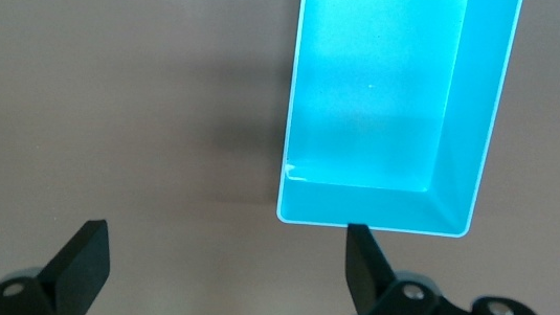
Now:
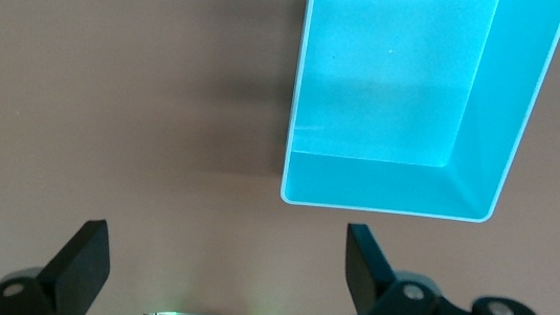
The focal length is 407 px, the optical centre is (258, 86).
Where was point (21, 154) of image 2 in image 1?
[37, 187]
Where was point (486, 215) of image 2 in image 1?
[463, 230]
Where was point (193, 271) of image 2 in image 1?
[195, 302]
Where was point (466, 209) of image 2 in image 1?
[446, 226]
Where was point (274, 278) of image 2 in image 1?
[273, 308]
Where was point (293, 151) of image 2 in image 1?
[287, 177]
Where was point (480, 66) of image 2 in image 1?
[450, 98]
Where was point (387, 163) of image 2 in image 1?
[374, 189]
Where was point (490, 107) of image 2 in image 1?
[460, 132]
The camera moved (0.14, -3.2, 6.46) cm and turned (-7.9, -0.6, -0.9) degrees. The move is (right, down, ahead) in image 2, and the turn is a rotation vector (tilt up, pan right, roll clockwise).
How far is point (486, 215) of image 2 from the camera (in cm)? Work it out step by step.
In image 1: (463, 230)
Lens distortion: small
Corrected for the turn = (463, 230) rotated by (7.9, 0.6, 0.9) degrees = (459, 173)
Disparity in y = 173 - 215 = -42 px
Pixels from centre = 173 - 86 = 87 px
Depth = (focal length · move down - pixels from centre · move ahead) / disparity = (407 · (-3.2) - 87 · 6.46) / (-42) = (-1302.4 - 562.02) / (-42) = -1864.42 / (-42) = 44.4 cm
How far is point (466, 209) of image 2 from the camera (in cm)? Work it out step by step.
In image 1: (446, 226)
Lens distortion: small
Corrected for the turn = (446, 226) rotated by (7.9, 0.6, 0.9) degrees = (442, 169)
Disparity in y = 169 - 209 = -40 px
Pixels from centre = 169 - 86 = 83 px
Depth = (focal length · move down - pixels from centre · move ahead) / disparity = (407 · (-3.2) - 83 · 6.46) / (-40) = (-1302.4 - 536.18) / (-40) = -1838.58 / (-40) = 46.0 cm
